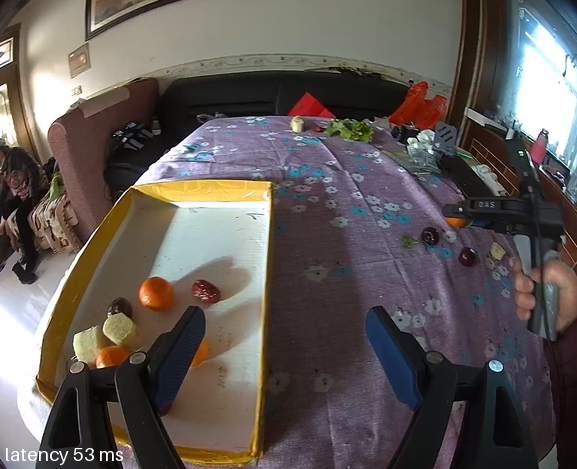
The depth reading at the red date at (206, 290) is 0.214 m.
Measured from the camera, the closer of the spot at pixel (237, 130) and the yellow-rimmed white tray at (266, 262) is the yellow-rimmed white tray at (266, 262).
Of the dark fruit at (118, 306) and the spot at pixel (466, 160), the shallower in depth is the dark fruit at (118, 306).
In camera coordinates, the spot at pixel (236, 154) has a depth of 0.477 m.
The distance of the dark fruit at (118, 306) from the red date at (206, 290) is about 0.094 m.
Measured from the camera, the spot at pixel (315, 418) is 0.145 m away.
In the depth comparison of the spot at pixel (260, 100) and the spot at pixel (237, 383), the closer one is the spot at pixel (237, 383).
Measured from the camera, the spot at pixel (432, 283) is 0.248 m away.
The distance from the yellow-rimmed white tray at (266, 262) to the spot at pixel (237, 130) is 0.499 m.
